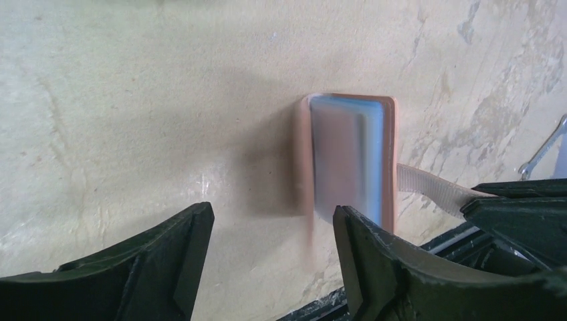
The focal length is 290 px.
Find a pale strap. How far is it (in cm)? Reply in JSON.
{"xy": [428, 190], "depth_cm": 16.1}
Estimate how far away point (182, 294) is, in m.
0.108
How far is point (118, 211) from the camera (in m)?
0.170
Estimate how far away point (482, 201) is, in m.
0.143
